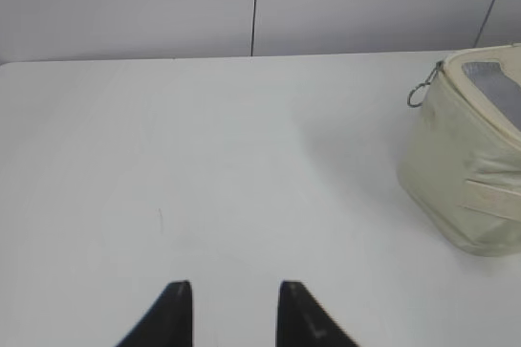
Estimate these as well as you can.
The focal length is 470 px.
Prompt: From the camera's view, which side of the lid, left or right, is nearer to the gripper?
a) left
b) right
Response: a)

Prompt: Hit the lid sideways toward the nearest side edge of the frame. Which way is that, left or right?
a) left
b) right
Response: b)

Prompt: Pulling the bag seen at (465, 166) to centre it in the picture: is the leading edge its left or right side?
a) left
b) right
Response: a)

